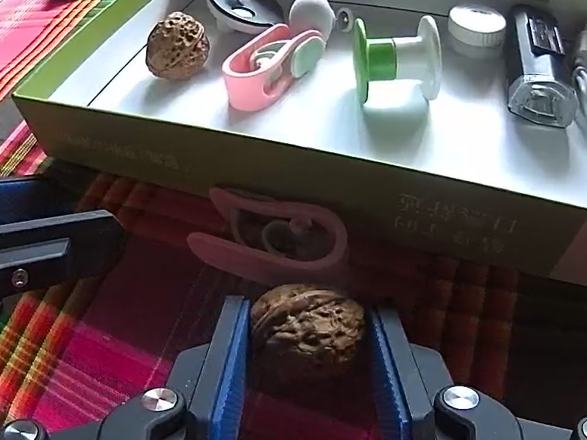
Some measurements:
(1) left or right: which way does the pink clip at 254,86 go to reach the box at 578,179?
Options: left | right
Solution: right
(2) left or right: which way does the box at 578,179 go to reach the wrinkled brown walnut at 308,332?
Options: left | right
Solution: left
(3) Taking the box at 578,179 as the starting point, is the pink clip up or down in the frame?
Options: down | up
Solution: up
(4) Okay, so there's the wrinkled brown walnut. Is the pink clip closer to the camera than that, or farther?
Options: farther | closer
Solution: farther
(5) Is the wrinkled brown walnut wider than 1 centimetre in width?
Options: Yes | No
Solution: Yes
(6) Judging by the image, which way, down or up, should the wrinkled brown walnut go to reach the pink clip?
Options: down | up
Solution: up
